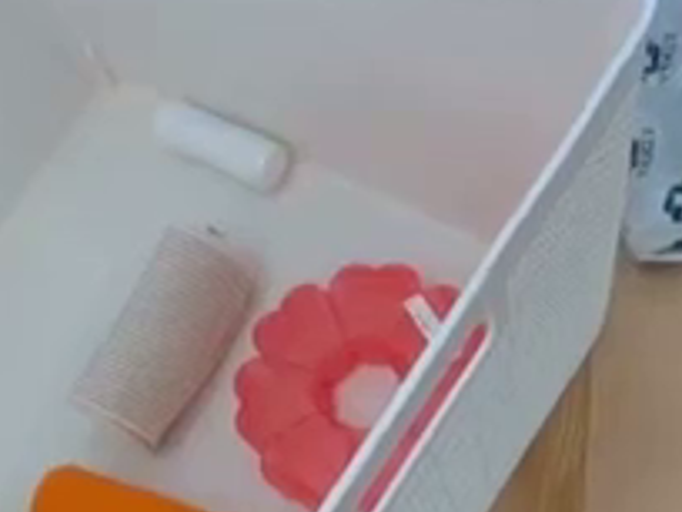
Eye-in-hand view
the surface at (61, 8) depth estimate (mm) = 601
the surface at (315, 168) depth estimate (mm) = 590
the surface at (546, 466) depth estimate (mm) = 493
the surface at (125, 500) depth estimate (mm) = 502
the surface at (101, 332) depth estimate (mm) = 577
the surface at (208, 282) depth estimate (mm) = 540
